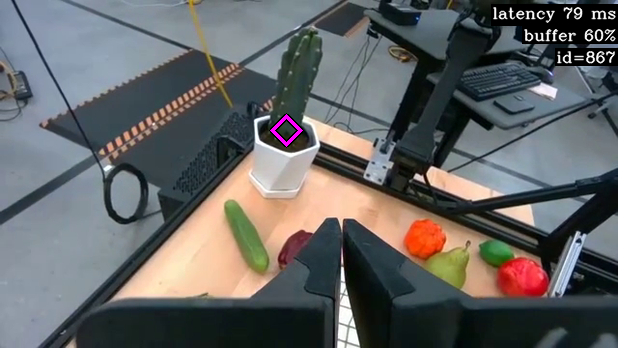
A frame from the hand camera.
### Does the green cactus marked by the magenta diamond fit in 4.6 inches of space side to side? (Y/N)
Y.

